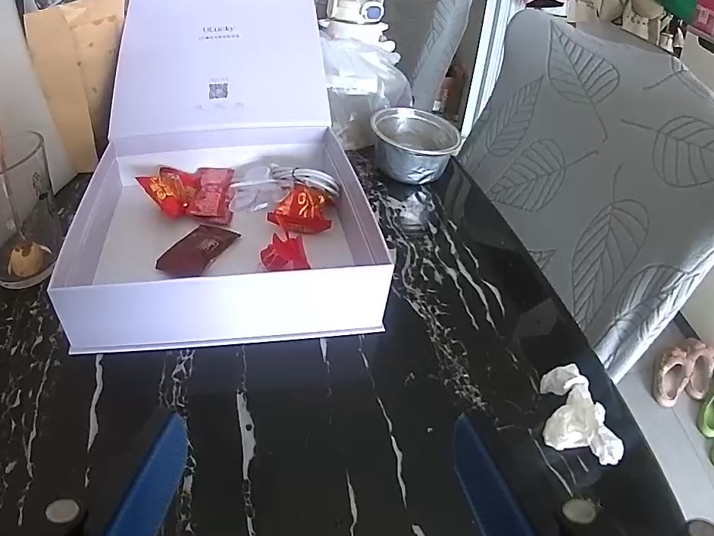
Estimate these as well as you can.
> Is the metal bowl's width under 60 millimetres?
no
> Tell me the distance from the viewpoint to the white gift box at (217, 76). Give it in millimetres. Just the number.
433
> I need to know which is nearer the camera, the metal bowl or the dark red packet at (189, 258).
dark red packet
